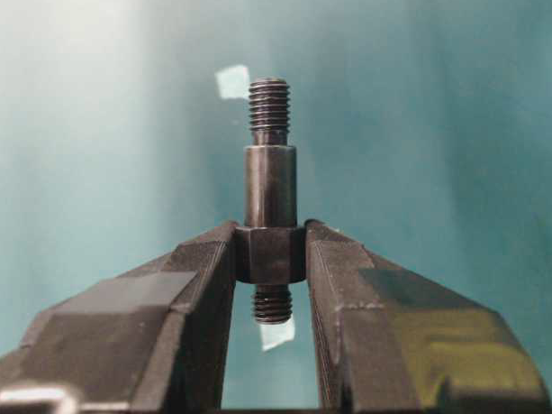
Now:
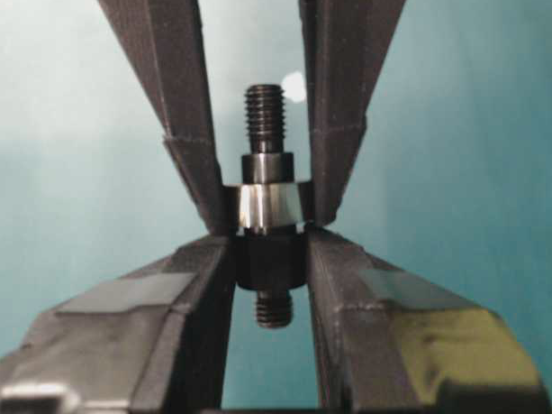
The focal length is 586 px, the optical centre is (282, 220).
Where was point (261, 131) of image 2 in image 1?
moved
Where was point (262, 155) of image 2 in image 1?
moved
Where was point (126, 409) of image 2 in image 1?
on the gripper
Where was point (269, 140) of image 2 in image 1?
moved
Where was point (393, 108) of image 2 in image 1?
out of view
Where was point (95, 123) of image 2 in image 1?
out of view
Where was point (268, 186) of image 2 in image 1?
moved
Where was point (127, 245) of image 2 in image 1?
[39, 85]
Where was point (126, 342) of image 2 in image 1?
on the gripper
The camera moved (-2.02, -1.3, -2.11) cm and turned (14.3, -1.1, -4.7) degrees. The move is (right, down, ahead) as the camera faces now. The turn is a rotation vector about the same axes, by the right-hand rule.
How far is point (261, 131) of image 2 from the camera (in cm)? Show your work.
Same point in image 1: it moved, so can't triangulate
Estimated depth: about 14.1 cm
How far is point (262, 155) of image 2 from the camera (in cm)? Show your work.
Same point in image 1: it moved, so can't triangulate
Estimated depth: about 13.9 cm
